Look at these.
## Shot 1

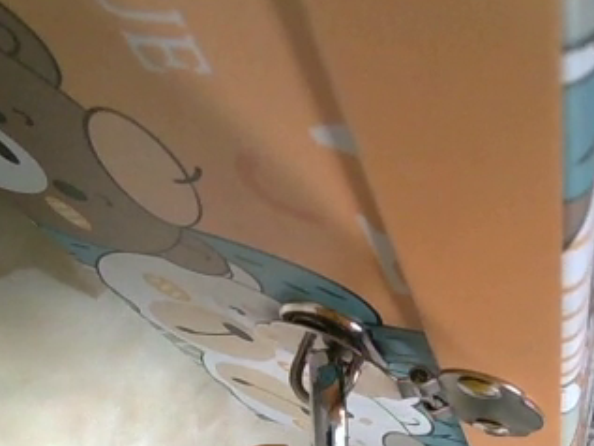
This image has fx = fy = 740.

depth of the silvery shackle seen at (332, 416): 8.5 cm.
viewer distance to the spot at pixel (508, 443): 10.5 cm.
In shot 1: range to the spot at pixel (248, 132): 5.7 cm.
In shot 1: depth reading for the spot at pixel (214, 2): 4.6 cm.
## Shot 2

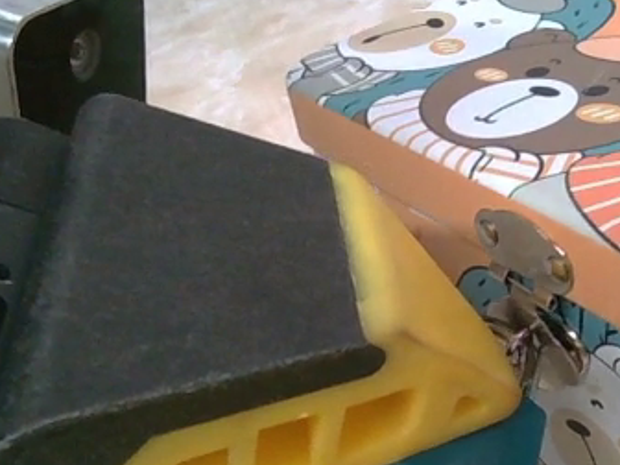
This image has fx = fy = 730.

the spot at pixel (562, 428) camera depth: 13.6 cm.
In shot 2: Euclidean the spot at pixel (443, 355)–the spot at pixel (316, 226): 2.1 cm.
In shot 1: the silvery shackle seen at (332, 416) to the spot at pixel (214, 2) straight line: 5.4 cm.
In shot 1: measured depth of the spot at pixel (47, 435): 12.7 cm.
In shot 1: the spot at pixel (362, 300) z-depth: 7.8 cm.
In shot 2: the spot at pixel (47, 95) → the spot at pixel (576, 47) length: 10.2 cm.
